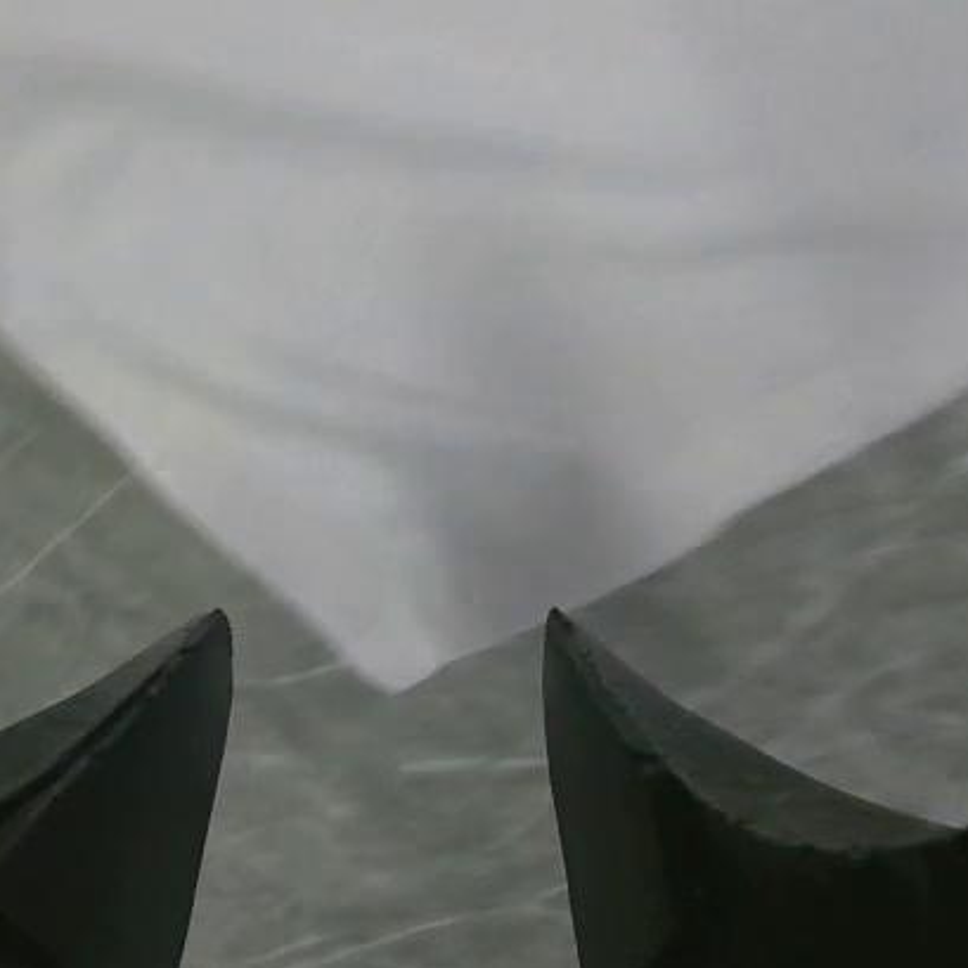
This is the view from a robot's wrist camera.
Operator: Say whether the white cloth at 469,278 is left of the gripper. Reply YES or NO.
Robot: NO
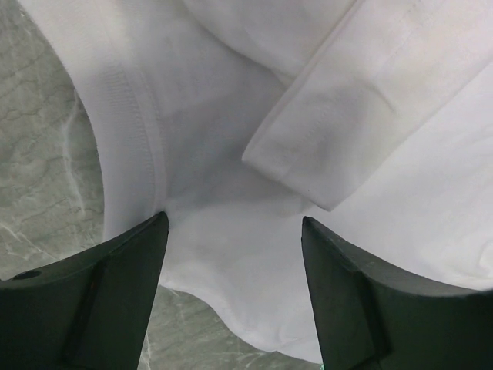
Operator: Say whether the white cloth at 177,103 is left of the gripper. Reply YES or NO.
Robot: YES
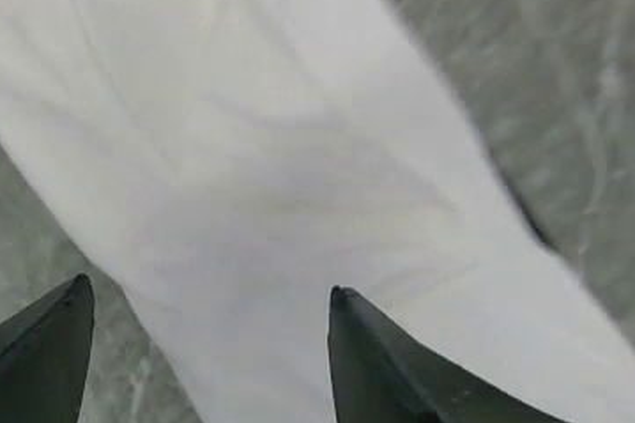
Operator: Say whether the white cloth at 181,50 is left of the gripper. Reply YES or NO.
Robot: YES
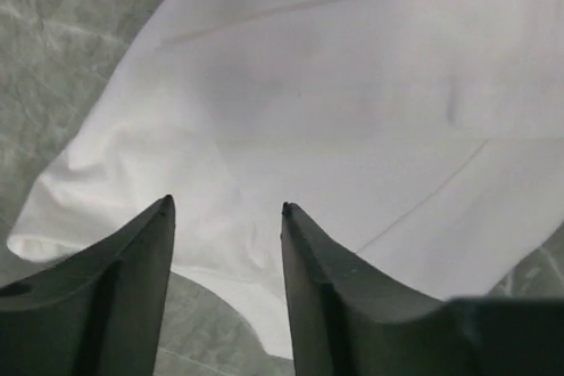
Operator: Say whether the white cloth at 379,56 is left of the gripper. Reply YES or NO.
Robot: NO
